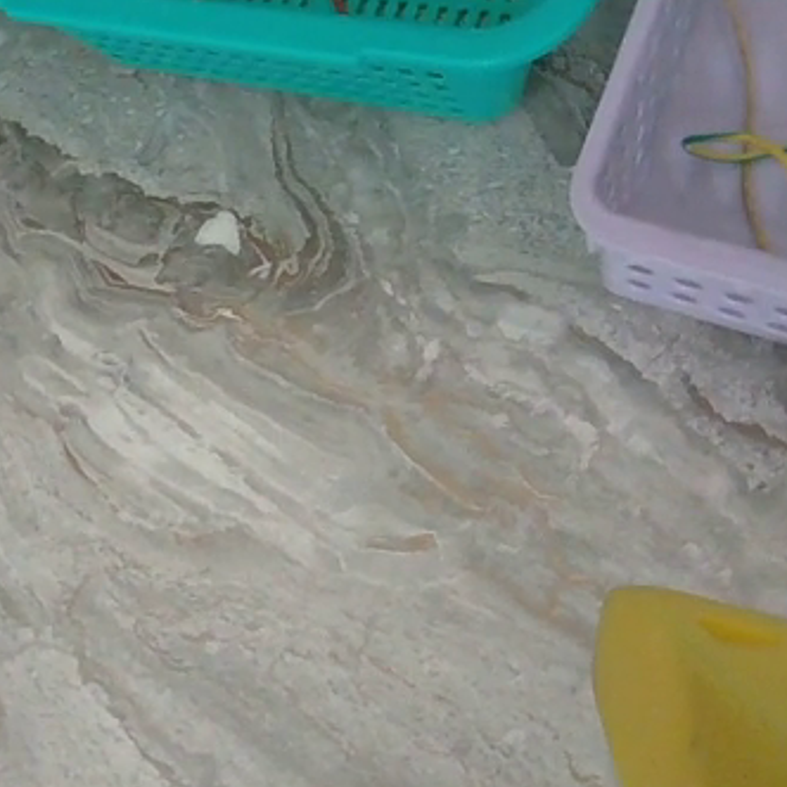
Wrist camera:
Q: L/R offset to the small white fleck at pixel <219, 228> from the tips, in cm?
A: Best guess: 1.6 cm left.
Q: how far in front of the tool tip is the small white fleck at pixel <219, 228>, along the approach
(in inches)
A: 11.8 in or so.
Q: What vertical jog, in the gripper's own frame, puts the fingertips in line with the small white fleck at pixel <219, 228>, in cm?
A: You'd move 7.4 cm down.
